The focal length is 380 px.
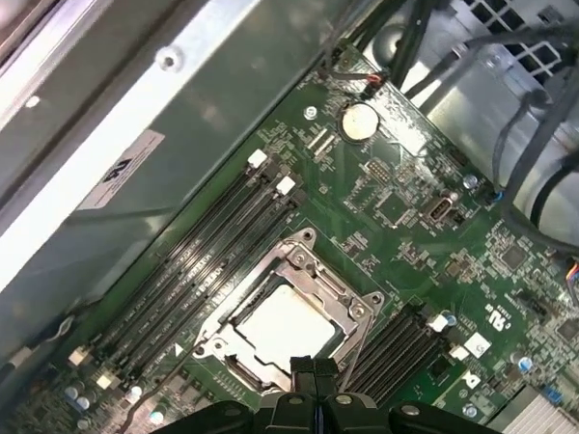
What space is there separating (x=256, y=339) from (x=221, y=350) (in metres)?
0.023

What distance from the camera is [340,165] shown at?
0.223m

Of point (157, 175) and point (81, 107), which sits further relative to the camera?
point (157, 175)

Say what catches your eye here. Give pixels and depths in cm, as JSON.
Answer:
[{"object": "cpu", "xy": [283, 323], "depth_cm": 22.0}]

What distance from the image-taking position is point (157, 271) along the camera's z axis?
223mm

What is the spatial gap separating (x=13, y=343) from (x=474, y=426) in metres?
0.182

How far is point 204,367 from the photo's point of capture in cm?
23.0

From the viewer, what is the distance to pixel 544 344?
233 millimetres

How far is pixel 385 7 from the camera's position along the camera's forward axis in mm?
232

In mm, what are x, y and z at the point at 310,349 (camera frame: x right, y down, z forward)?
(12, 78, 222)

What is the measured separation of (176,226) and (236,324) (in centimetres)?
6.8

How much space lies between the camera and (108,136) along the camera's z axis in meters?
0.072

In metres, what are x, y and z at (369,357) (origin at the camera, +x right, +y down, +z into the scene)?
(0.048, 0.085, 0.227)

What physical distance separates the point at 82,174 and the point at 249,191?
0.487ft

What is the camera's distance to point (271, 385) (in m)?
0.223

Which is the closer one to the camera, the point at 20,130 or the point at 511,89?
the point at 20,130

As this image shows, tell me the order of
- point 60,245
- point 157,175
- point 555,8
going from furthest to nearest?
point 555,8 > point 157,175 > point 60,245

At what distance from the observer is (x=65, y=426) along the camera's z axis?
0.757 ft
